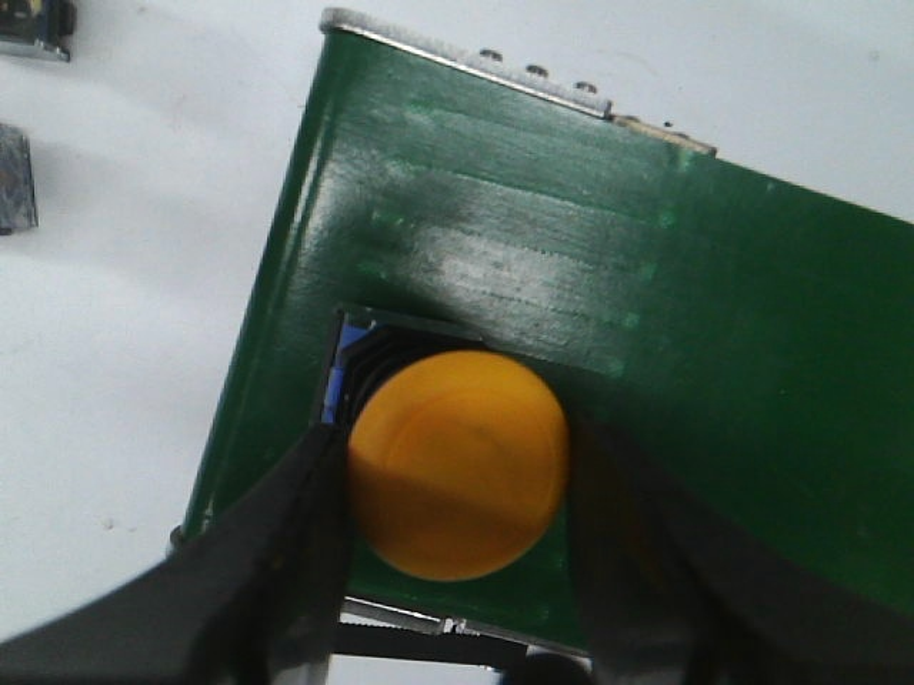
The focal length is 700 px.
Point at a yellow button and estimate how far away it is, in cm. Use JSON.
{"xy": [459, 445], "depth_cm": 11.7}
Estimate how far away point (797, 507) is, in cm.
20.8
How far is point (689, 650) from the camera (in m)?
0.075
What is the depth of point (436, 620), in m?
0.203
